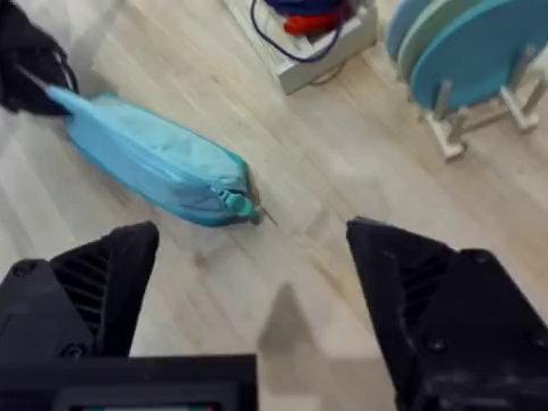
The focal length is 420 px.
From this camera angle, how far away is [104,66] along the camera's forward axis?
515mm

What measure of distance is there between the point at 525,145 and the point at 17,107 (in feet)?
1.600

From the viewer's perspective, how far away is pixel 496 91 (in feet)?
1.269

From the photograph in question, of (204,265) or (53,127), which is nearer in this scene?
(204,265)

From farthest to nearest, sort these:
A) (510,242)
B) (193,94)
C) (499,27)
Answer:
1. (193,94)
2. (510,242)
3. (499,27)

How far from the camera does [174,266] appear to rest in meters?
0.423

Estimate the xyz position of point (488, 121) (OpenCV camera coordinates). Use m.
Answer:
(0.195, -0.077, 0.393)

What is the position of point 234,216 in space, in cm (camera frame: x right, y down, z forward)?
(-3.9, 1.1, 40.4)

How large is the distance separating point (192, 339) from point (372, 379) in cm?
16.7

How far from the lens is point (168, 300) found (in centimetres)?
41.5

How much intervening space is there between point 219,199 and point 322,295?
12.9cm

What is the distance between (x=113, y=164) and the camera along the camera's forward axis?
16.50 inches

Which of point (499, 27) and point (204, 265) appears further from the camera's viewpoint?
point (204, 265)

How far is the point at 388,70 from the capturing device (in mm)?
431

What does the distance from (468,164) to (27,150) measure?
0.500 metres

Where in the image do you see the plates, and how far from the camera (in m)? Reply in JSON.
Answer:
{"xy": [468, 51], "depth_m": 0.331}

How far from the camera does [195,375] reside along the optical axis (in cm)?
9.4

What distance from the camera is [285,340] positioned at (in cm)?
38.2

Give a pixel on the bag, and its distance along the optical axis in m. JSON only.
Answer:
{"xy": [154, 160], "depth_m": 0.359}
